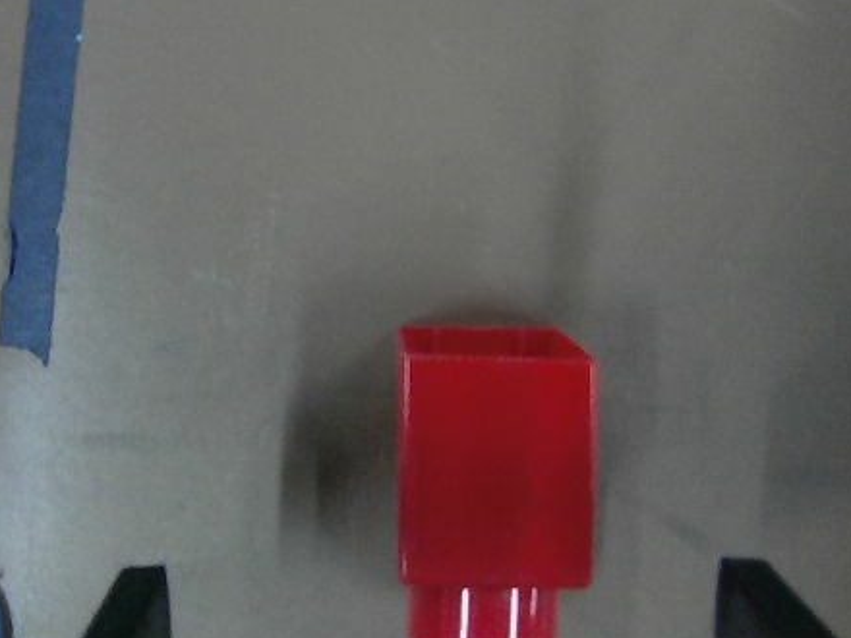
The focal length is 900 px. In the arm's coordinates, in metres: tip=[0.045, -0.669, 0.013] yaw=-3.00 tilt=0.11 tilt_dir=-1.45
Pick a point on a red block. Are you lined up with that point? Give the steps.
Red block: at (498, 499)
Going straight down, the gripper lands at: (437, 582)
Gap right in the picture ≈ 0.009 m
Gap up in the picture ≈ 0.020 m
Picture right, in the arm's axes = (cos(yaw), sin(yaw)) = (cos(-3.00), sin(-3.00)) = (-0.990, -0.141)
Picture up, in the arm's axes = (-sin(yaw), cos(yaw)) = (0.141, -0.990)
Move = gap right × picture right + gap up × picture up = 0.009 × (-0.990, -0.141) + 0.020 × (0.141, -0.990) = (-0.006, -0.021) m
Goal = tip + move = (0.045, -0.669) + (-0.006, -0.021) = (0.039, -0.690) m
Length of the move = √((-0.006)² + (-0.021)²) = 0.022 m
Lined up (within 0.02 m)? 0.022 ≥ 0.02, so no
